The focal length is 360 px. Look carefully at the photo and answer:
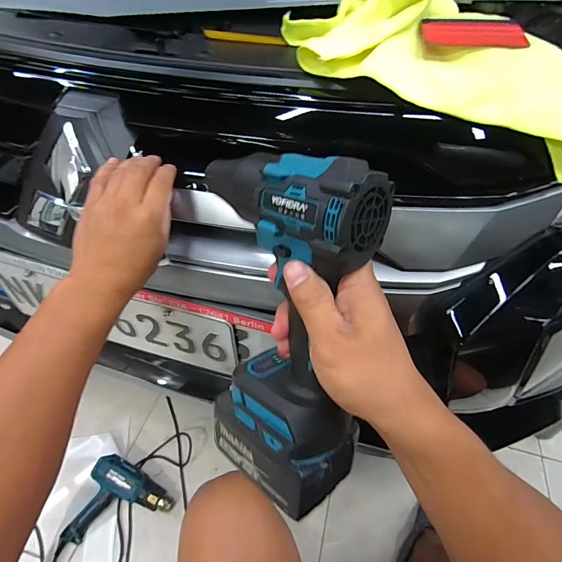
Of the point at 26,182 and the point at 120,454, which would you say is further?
the point at 120,454

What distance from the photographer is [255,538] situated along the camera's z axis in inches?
18.04

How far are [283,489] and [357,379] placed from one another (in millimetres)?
118

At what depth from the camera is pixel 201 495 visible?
0.493 metres

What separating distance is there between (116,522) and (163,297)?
2.818 ft

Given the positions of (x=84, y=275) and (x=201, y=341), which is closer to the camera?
(x=84, y=275)

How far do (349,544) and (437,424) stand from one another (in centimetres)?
93.3

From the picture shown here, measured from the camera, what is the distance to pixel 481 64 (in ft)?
1.101

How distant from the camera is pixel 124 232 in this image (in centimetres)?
31.3

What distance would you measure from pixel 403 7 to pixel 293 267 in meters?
0.353

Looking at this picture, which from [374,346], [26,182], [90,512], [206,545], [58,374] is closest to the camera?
[374,346]

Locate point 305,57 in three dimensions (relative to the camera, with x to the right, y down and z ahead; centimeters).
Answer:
(2.5, -23.0, 35.4)

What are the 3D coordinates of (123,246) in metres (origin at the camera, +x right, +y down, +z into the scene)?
(-0.138, -0.031, 0.315)

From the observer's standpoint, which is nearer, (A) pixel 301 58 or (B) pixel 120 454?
(A) pixel 301 58

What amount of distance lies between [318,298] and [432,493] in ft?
0.482

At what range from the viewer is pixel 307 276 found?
0.229 m

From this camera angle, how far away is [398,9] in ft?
1.246

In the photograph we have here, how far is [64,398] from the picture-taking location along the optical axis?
28.6cm

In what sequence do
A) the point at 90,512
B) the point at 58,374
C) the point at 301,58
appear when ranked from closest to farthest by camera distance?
the point at 58,374 → the point at 301,58 → the point at 90,512

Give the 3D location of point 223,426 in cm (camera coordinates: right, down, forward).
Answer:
(-4.9, 12.3, 30.9)

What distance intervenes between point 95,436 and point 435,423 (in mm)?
1138

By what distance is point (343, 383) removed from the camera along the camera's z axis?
20.9cm

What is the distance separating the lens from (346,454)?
11.10 inches
